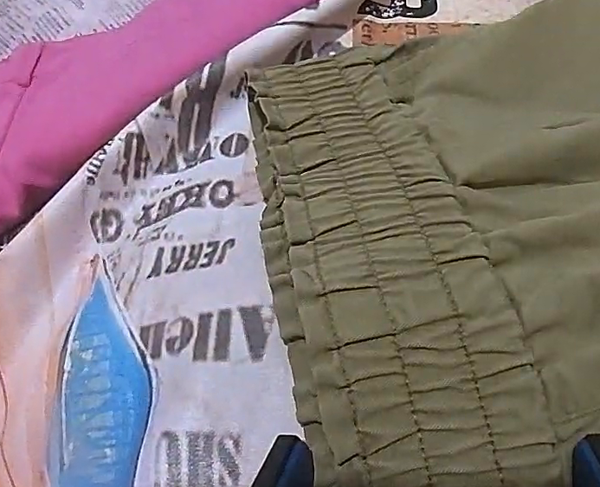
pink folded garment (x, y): 126,77
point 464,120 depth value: 6.8 inches
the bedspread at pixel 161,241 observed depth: 7.2 inches
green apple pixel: Not in the image
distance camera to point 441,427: 4.1 inches
